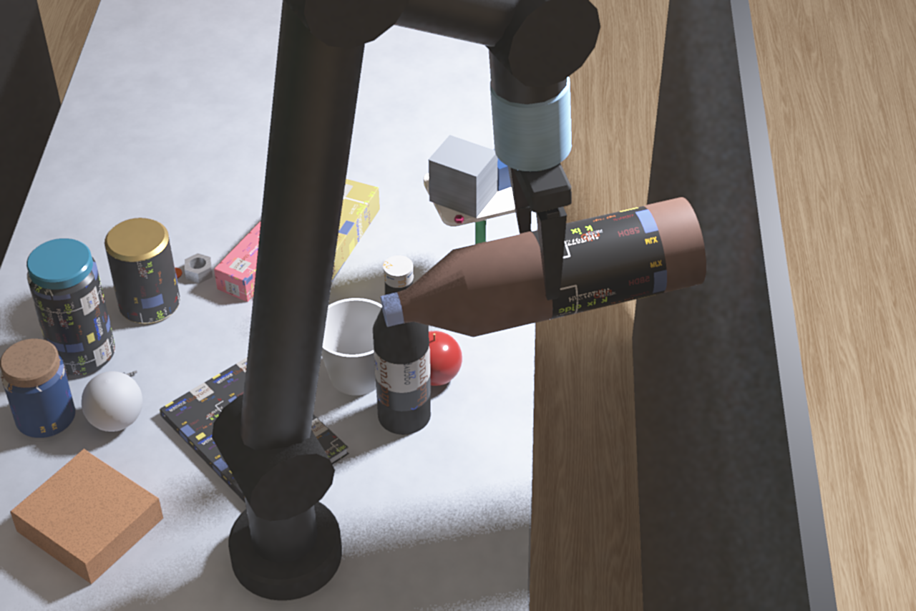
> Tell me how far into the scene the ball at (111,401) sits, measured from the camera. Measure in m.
1.68
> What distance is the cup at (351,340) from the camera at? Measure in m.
1.79
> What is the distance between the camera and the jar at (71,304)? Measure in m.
1.70
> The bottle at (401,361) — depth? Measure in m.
1.63
